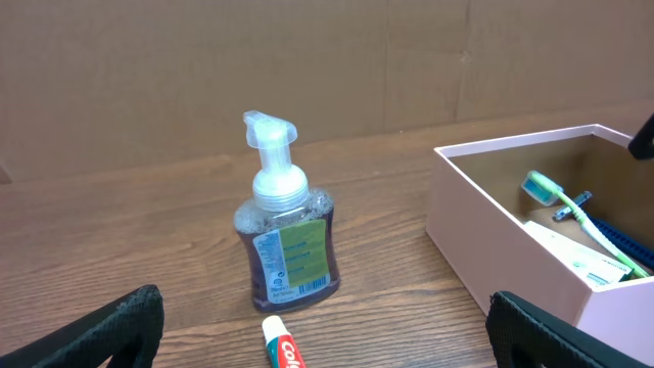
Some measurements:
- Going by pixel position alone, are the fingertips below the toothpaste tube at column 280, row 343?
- No.
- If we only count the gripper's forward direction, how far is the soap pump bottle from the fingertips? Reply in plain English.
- Roughly 5.7 in.
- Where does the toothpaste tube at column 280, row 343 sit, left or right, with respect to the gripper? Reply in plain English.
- My answer: left.
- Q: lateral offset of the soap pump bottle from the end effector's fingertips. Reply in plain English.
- About 1.3 in to the left, I think.
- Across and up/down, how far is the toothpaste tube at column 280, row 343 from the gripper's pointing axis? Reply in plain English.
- Move the gripper 1.4 in to the left and 5.6 in down.
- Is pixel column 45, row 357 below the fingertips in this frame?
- Yes.
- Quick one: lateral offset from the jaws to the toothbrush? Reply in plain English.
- Maybe 8.9 in to the right.
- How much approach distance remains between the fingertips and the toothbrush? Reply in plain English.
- The toothbrush is 9.5 in ahead.
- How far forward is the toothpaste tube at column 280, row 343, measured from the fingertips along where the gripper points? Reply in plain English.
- I'd say 3.9 in.
